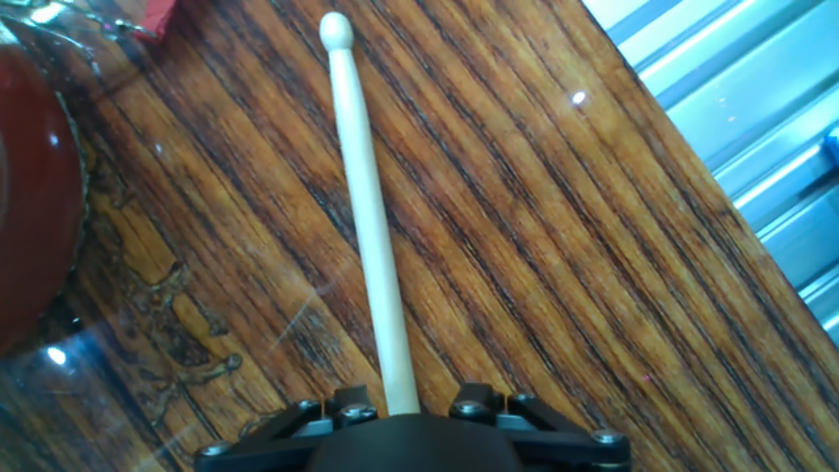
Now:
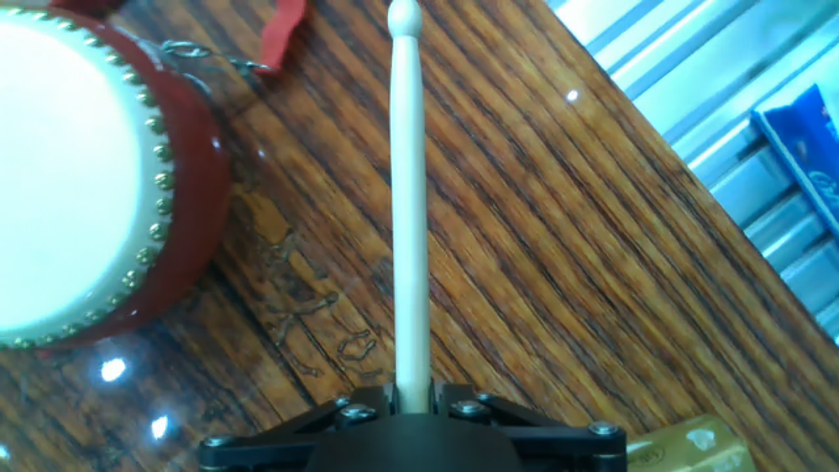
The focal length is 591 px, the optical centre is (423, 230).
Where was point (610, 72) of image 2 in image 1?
[638, 69]
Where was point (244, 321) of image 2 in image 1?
[107, 390]
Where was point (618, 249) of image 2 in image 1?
[633, 312]
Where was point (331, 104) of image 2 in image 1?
[243, 88]
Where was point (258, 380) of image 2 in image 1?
[126, 471]
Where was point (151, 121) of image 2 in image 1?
out of view
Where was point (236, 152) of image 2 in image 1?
[103, 150]
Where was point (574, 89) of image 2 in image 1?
[587, 89]
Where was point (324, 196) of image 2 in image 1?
[229, 218]
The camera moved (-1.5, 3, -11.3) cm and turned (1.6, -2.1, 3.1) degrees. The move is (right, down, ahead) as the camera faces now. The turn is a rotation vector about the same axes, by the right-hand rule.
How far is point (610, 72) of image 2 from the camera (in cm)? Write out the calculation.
Same point in image 1: (638, 69)
Lens distortion: small
Without the rotation = (638, 69) rotated by (-1.6, 2.1, -3.1) degrees = (652, 72)
Shift in x = 652 - 610 = 42 px
Pixels from centre = 652 - 423 = 229 px
Depth = (focal length * move right - pixels from centre * move ahead) / shift = (591 * (-1.5) - 229 * (-11.3)) / 42 = (-886.5 - (-2587.7)) / 42 = 1701.2 / 42 = 40.5 cm
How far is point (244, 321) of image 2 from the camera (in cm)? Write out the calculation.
Same point in image 1: (107, 390)
Lens distortion: small
Without the rotation = (107, 390) rotated by (-1.6, 2.1, -3.1) degrees = (141, 421)
Shift in x = 141 - 244 = -103 px
Pixels from centre = 141 - 423 = -282 px
Depth = (focal length * move right - pixels from centre * move ahead) / shift = (591 * (-1.5) - (-282) * (-11.3)) / (-103) = (-886.5 - 3186.6) / (-103) = -4073.1 / (-103) = 39.5 cm
